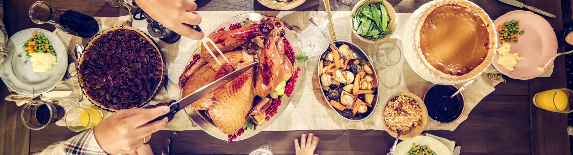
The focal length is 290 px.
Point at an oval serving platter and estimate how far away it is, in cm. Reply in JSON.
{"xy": [284, 98], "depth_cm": 94.8}
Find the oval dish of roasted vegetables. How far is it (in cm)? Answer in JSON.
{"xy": [348, 81], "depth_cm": 94.7}
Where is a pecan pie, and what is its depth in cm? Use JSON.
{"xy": [120, 69], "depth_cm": 89.5}
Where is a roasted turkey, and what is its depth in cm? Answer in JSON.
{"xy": [244, 85], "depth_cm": 88.7}
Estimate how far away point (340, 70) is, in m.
0.959
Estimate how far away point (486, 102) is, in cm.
105.0
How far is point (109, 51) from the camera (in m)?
0.891
